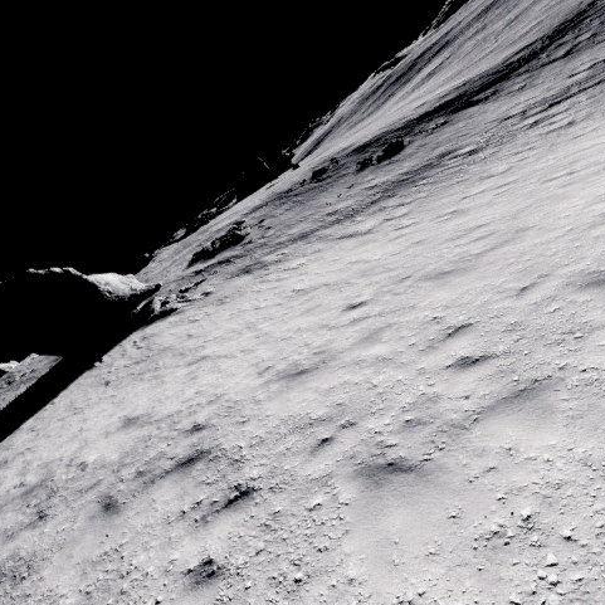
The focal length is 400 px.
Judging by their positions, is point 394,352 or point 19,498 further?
point 19,498

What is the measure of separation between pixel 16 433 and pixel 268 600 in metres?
16.8

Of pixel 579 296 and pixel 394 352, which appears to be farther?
pixel 394 352

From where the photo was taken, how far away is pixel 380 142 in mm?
37399

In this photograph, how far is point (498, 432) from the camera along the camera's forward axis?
13.6 feet

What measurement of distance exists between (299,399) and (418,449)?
10.4ft

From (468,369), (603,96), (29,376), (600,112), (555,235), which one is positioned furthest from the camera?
(29,376)

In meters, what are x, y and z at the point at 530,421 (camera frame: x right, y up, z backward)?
(2.38, -1.24, -4.03)

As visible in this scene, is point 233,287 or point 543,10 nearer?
point 233,287

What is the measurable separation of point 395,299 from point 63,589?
7.75 meters

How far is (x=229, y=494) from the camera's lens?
6.01 metres

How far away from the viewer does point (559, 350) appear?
473 cm

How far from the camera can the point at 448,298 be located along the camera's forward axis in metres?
7.97

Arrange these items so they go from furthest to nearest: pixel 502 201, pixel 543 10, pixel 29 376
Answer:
1. pixel 543 10
2. pixel 29 376
3. pixel 502 201

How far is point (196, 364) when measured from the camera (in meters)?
13.2

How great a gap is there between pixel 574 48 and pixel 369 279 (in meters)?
28.4

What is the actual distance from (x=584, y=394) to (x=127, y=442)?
9.75 m

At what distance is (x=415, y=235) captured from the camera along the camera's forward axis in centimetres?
1404

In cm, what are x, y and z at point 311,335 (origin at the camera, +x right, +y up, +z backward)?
(27, -81, -1027)

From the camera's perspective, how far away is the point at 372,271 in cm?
1273

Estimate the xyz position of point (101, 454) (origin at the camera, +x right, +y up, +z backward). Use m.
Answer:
(-4.83, -3.69, -10.40)

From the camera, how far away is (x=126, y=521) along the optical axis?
23.0 ft

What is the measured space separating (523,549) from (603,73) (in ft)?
87.7
